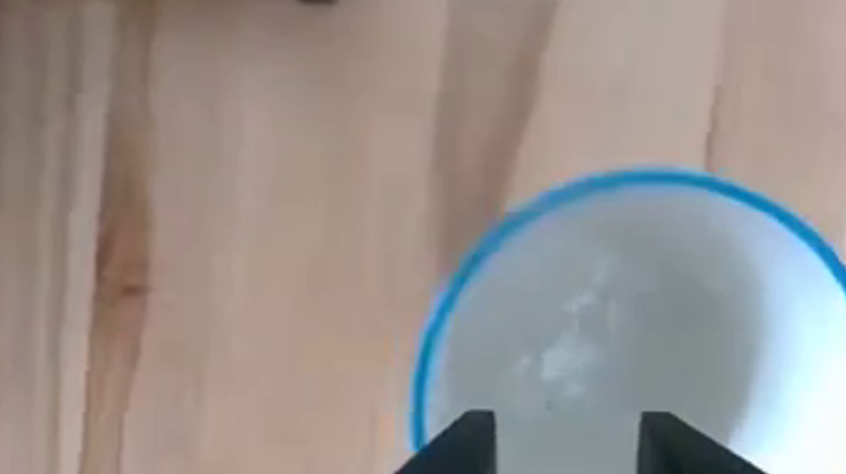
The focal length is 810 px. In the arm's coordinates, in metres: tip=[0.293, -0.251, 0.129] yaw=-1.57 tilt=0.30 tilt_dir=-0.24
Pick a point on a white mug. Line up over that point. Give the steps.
White mug: at (652, 298)
Spot straight below the gripper: (542, 397)
Error right in the image ≈ 0.021 m
Error up in the image ≈ 0.018 m
Image right, in the arm's axes = (cos(yaw), sin(yaw)) = (cos(-1.57), sin(-1.57)) = (0.001, -1.000)
Image up, in the arm's axes = (-sin(yaw), cos(yaw)) = (1.000, 0.001)
Move = error right × image right + error up × image up = 0.021 × (0.001, -1.000) + 0.018 × (1.000, 0.001) = (0.018, -0.021) m
New position = tip + move = (0.293, -0.251) + (0.018, -0.021) = (0.311, -0.272) m
Distance to move = √(0.018² + (-0.021)²) = 0.028 m
Already lined up (within 0.02 m)? 0.028 ≥ 0.02, so no
